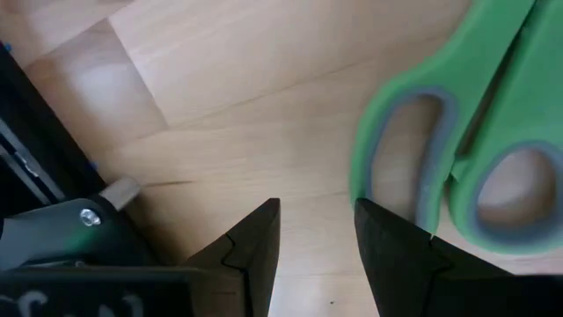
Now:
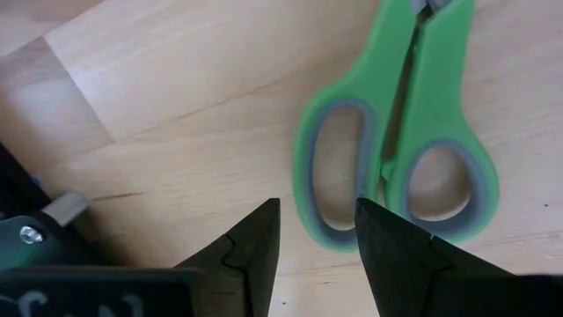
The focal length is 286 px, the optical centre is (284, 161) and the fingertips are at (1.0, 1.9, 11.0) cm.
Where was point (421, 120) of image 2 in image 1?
[515, 114]
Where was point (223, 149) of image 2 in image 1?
[281, 138]
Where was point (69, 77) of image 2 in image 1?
[130, 62]
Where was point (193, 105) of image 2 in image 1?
[253, 90]
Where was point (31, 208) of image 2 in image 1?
[89, 191]
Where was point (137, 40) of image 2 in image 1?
[200, 22]
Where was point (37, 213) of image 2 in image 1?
[95, 196]
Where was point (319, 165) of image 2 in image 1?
[385, 161]
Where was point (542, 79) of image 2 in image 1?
out of view
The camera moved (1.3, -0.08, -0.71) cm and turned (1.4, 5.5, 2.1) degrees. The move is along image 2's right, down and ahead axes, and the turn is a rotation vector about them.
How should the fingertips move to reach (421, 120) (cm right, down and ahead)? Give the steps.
Same point in image 1: (515, 114)
Lens distortion: small
With the camera's turn undone = (515, 114) rotated by (-1.4, -5.5, -2.1) degrees = (470, 117)
Parallax in x = 470 - 421 = 49 px
Pixels from centre = 470 - 284 = 186 px
Depth = (focal length * move right - pixels from centre * move ahead) / parallax = (286 * 1.3 - 186 * (-0.71)) / 49 = (371.8 - (-132.06)) / 49 = 503.86 / 49 = 10.3 cm
Right of the camera = (x - centre x) * depth / focal length = (421 - 284) * 10.3 / 286 = 4.9 cm
Down from the camera = (y - centre y) * depth / focal length = (120 - 161) * 10.3 / 286 = -1.5 cm
From the fingertips = (right, down, depth) - fingertips = (4.9, -1.5, 10.3) - (1.0, 1.9, 11.0) = (3.9, -3.4, -0.7) cm
Between the fingers? no
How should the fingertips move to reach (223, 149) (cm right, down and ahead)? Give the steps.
Same point in image 1: (281, 138)
Lens distortion: small
With the camera's turn undone = (281, 138) rotated by (-1.4, -5.5, -2.1) degrees = (253, 146)
Parallax in x = 253 - 223 = 30 px
Pixels from centre = 253 - 284 = -31 px
Depth = (focal length * move right - pixels from centre * move ahead) / parallax = (286 * 1.3 - (-31) * (-0.71)) / 30 = (371.8 - 22.01) / 30 = 349.79 / 30 = 11.7 cm
Right of the camera = (x - centre x) * depth / focal length = (223 - 284) * 11.7 / 286 = -2.5 cm
Down from the camera = (y - centre y) * depth / focal length = (149 - 161) * 11.7 / 286 = -0.5 cm
From the fingertips = (right, down, depth) - fingertips = (-2.5, -0.5, 11.7) - (1.0, 1.9, 11.0) = (-3.5, -2.4, 0.7) cm
Between the fingers? no
